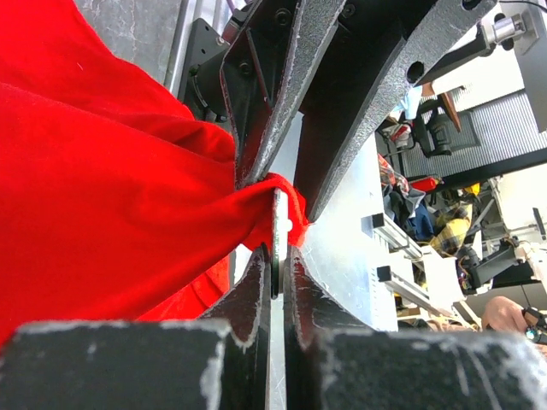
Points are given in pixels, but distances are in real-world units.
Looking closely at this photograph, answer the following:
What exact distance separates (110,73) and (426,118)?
156.05 inches

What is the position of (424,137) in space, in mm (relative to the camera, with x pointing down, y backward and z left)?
(-692, -3713, -1538)

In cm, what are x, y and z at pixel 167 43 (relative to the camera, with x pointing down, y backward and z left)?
(-17.3, -39.7, 11.3)

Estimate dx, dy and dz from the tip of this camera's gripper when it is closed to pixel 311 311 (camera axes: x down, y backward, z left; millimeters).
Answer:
(4, 67, -6)

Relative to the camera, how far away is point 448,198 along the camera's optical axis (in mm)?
4275

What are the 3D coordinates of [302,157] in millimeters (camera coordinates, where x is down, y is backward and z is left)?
(-22, -168, -13)

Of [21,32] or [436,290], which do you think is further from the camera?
[436,290]

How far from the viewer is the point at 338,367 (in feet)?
0.102

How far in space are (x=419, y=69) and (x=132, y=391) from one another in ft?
0.535

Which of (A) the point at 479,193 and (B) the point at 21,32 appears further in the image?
(A) the point at 479,193

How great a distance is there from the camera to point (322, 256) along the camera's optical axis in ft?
1.792

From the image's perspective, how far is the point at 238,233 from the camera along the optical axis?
0.494 ft

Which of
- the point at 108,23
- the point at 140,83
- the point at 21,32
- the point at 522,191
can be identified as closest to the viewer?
the point at 21,32

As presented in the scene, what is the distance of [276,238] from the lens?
12.8 cm

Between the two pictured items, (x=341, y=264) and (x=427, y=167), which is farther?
(x=427, y=167)

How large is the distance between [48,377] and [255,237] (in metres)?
0.120

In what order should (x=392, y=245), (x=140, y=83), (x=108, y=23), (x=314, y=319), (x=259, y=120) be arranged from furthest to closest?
(x=392, y=245), (x=108, y=23), (x=140, y=83), (x=259, y=120), (x=314, y=319)

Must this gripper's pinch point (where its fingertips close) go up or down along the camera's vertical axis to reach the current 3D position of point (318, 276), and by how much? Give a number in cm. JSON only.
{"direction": "down", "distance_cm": 8.2}

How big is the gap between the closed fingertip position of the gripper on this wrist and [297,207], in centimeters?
2.1

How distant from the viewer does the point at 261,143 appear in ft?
0.456

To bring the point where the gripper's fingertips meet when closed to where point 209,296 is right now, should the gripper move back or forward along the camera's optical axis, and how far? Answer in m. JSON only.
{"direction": "forward", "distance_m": 0.188}

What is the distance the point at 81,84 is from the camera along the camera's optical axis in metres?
0.279

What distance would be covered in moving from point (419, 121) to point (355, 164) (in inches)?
129.93

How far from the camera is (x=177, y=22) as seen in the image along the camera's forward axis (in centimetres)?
42.2

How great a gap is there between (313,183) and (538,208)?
19.531ft

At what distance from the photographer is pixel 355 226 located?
26.75 inches

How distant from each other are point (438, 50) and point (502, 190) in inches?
237.60
